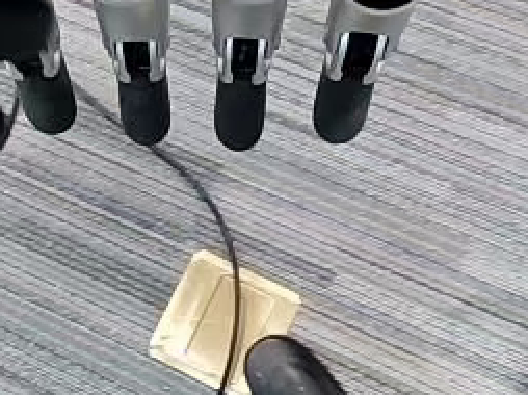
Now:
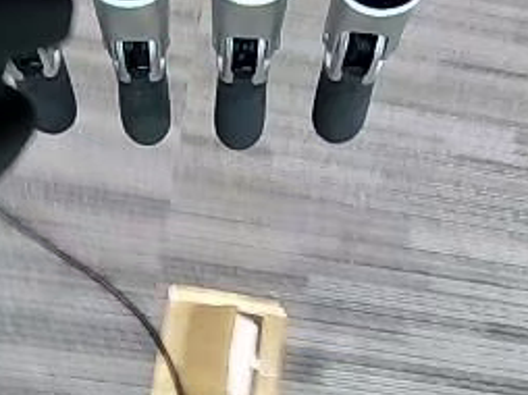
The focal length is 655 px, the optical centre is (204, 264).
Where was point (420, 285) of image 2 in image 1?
[457, 314]
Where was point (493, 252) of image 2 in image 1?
out of view
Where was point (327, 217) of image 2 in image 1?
[375, 217]
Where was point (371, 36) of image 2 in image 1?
on the gripper
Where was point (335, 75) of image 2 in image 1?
on the gripper
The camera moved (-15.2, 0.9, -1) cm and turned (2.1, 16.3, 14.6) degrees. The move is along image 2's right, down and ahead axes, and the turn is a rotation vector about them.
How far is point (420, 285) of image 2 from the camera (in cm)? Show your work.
Same point in image 1: (457, 314)
Lens distortion: small
Corrected for the turn = (457, 314) rotated by (-2.1, -16.3, -14.6) degrees = (268, 295)
Shift in x = 268 − 420 = -152 px
Pixels from centre = 268 − 204 = 64 px
Depth = (focal length × move right − pixels from centre × move ahead) ÷ shift = (655 × (-15.2) − 64 × (-1)) ÷ (-152) = (-9956 − (-64)) ÷ (-152) = -9892 ÷ (-152) = 65.1 cm
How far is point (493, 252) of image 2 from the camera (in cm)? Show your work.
Same point in image 1: out of view, so can't triangulate
Depth ≈ 66.6 cm
